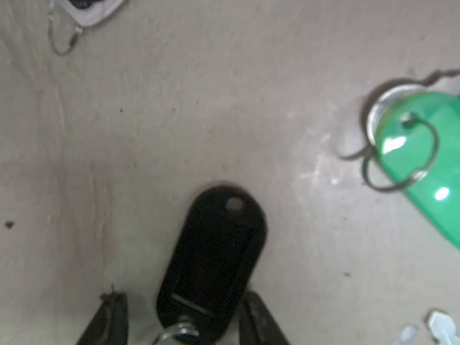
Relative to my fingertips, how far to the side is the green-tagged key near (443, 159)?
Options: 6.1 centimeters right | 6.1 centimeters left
6.1 centimeters right
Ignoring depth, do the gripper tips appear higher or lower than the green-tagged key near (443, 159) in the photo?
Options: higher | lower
lower
